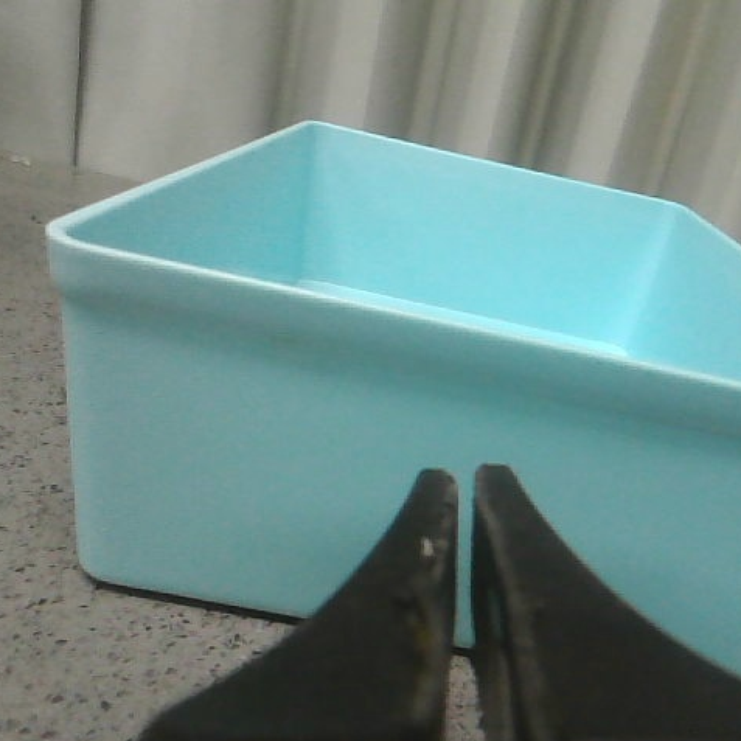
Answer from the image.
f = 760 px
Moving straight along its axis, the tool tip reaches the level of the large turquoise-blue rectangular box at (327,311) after 7.7 centimeters.
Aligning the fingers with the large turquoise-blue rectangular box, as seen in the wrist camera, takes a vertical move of 1.5 centimeters up.
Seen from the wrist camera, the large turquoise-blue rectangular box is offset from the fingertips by 3.1 centimeters left.
